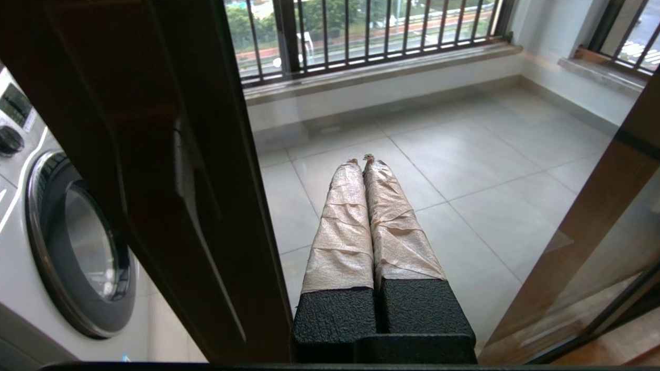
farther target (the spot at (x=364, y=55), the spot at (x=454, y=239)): the spot at (x=364, y=55)
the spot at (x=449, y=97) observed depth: 2.4 m
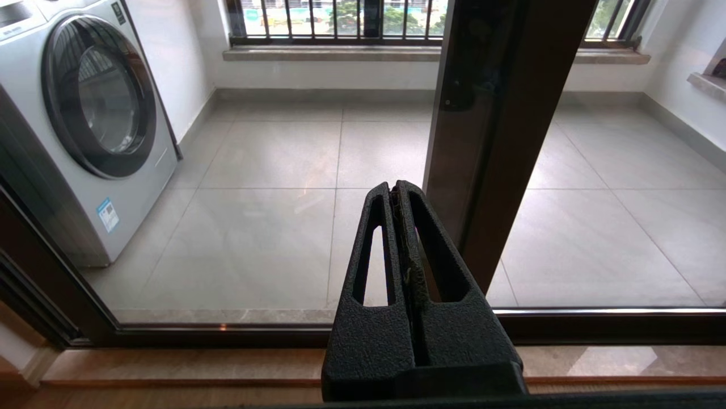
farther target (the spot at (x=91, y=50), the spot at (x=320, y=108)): the spot at (x=320, y=108)
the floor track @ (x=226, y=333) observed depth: 1.0 m
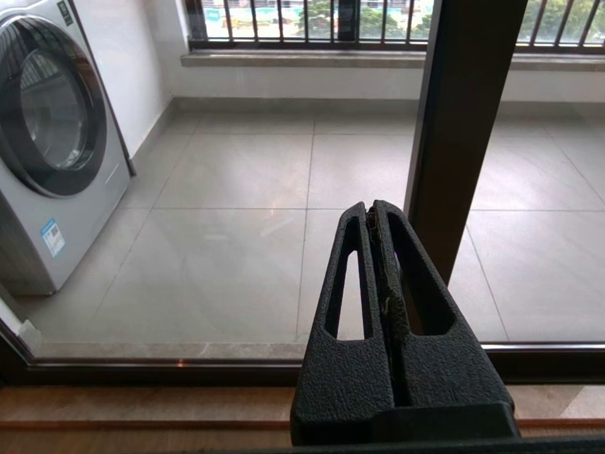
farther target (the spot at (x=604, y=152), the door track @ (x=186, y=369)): the spot at (x=604, y=152)
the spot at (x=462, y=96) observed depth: 0.5 m
